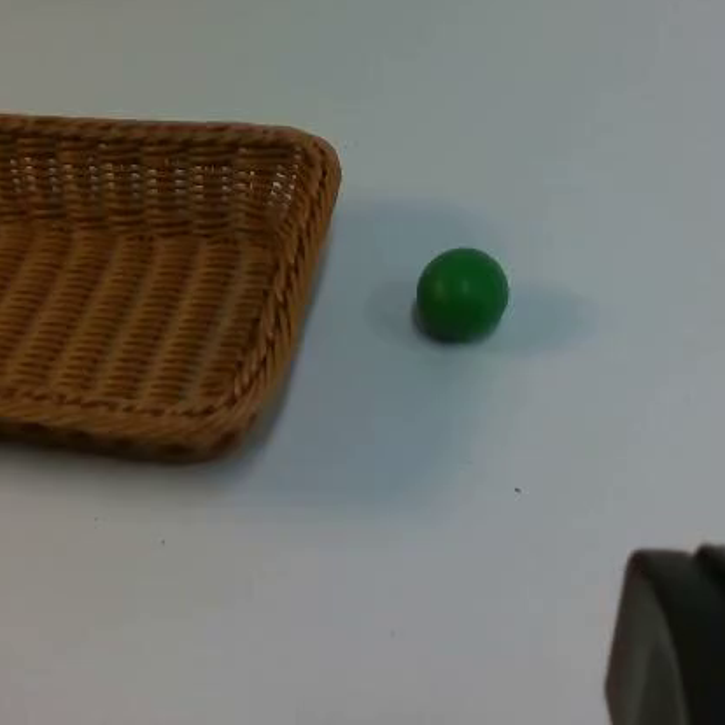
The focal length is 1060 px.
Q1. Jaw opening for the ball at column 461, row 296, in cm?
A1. 4.3 cm

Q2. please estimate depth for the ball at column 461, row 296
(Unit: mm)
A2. 495 mm

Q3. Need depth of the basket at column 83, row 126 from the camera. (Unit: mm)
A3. 574 mm

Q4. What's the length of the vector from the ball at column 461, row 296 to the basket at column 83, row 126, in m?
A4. 0.227 m

